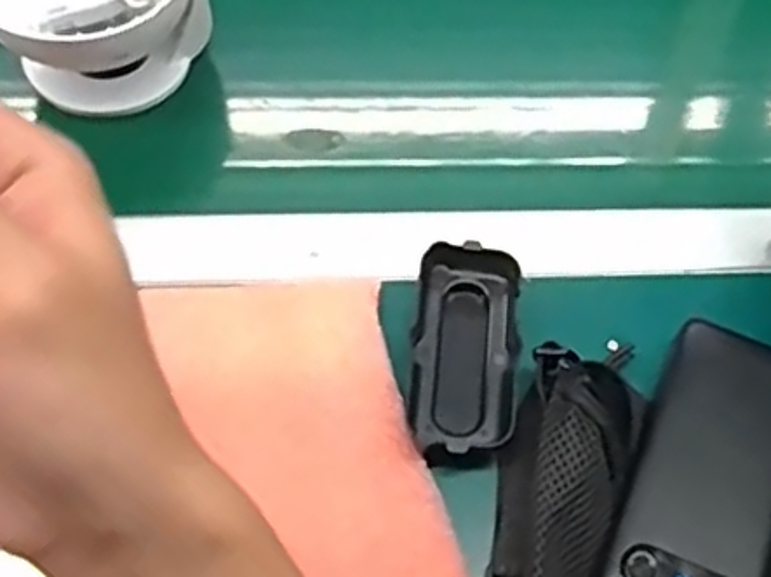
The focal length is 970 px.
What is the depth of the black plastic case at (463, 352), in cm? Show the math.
Endpoints: (472, 242), (458, 463)
True size ≈ 11.0 cm
Apparent size = sqrt((472 - 458)^2 + (463 - 242)^2) = 221 px
Distance = focal length * true size / apparent size = 970 * 11.0 / 221 = 48.3 cm
